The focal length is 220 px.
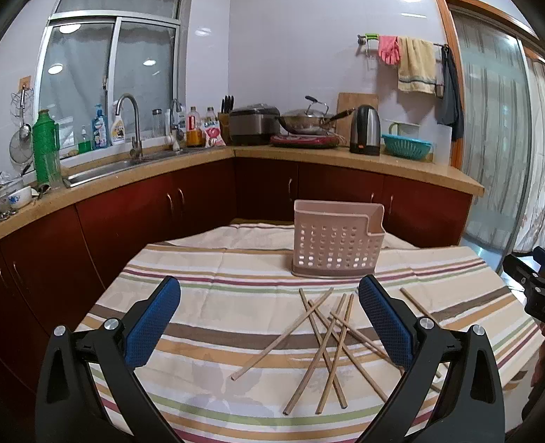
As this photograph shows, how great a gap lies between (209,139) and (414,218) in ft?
3.699

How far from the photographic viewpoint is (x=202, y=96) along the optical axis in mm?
1369

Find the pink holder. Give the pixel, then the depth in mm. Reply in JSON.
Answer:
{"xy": [336, 242], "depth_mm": 389}

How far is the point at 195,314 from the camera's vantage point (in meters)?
0.332

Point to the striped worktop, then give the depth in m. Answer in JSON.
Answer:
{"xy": [207, 289], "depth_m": 0.393}

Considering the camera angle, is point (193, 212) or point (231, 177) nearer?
point (193, 212)

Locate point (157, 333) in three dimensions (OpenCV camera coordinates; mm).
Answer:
(-53, 52, 81)

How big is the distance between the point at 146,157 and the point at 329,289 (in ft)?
3.431

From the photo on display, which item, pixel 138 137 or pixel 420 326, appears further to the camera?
pixel 138 137

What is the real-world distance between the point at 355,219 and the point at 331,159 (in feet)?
1.596

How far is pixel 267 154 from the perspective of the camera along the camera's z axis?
93.1 centimetres

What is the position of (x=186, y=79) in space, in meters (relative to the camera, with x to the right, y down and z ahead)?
(-0.607, -1.009, 1.207)

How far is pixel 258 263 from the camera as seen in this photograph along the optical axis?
47.6 cm

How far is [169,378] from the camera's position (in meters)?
0.214

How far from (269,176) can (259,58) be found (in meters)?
1.093

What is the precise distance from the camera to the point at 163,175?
723mm

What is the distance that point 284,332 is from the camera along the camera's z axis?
0.307m

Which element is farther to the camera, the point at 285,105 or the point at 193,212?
the point at 285,105

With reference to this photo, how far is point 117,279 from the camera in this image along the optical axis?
38.8cm
